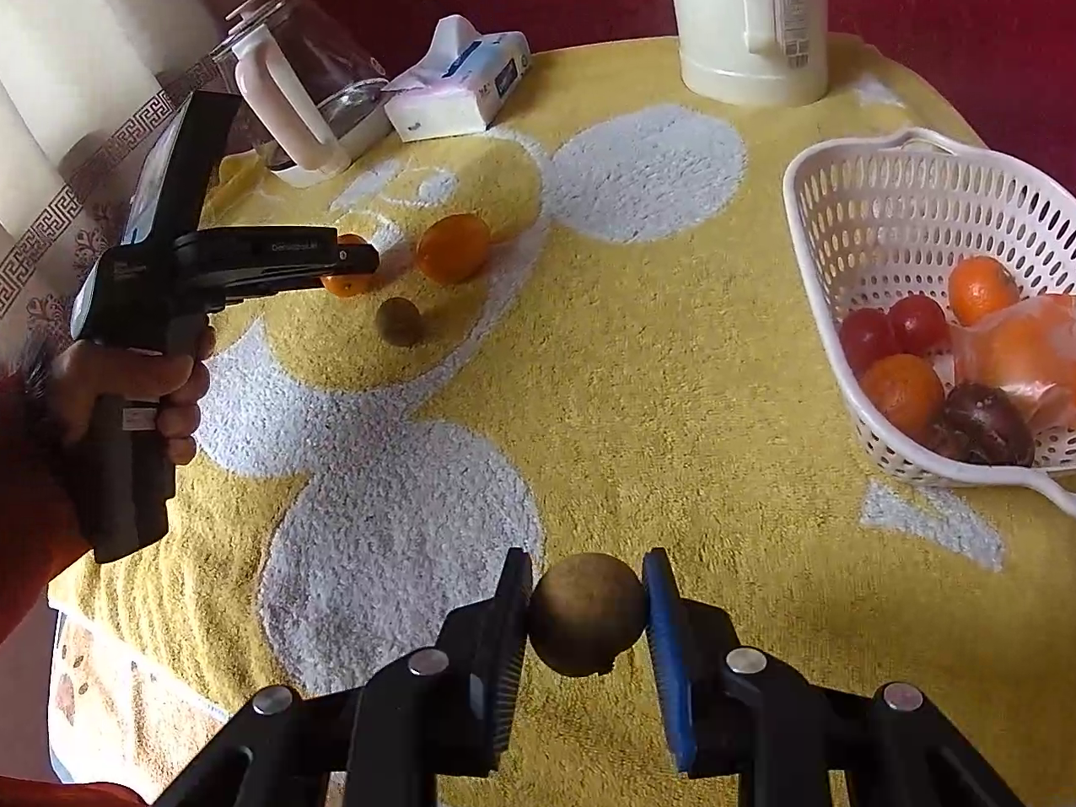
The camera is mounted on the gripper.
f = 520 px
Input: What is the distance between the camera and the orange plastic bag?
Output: around 149mm
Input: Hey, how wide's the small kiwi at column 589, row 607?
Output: around 24mm
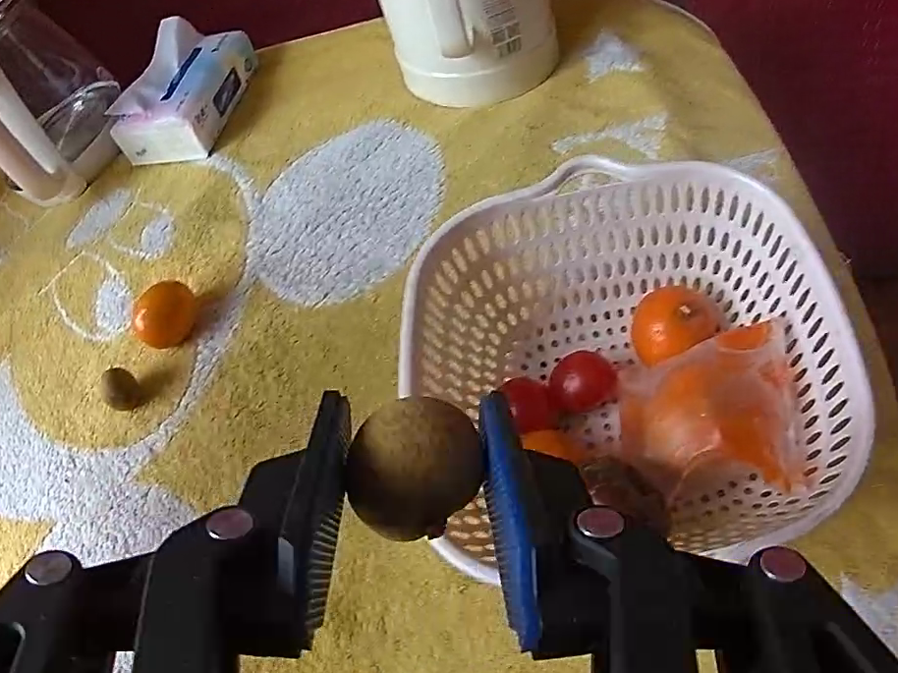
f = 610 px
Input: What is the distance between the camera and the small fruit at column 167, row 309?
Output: around 341mm
